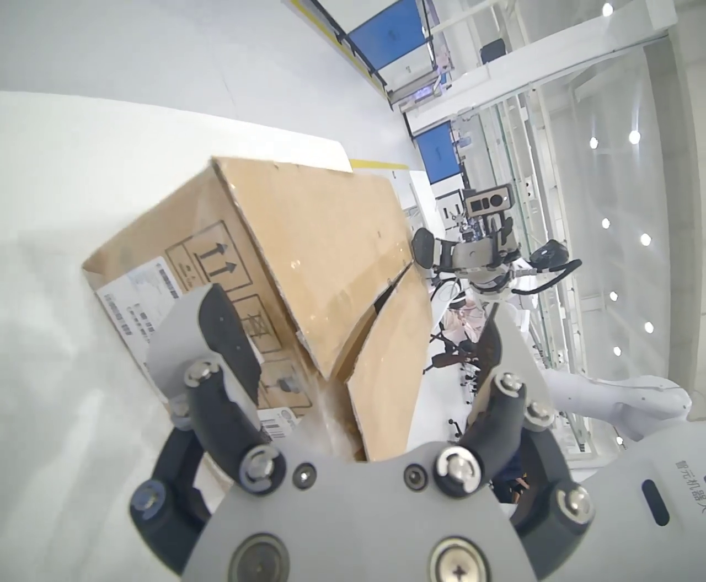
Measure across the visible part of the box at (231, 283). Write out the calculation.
Real span ≈ 19.4 cm
Edge pixels: (99, 249), (374, 320)
Span in the image = √((374 − 99)² + (320 − 249)²) = 284 px
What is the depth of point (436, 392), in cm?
323.4
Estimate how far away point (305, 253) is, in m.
0.153
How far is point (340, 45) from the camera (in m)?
3.036
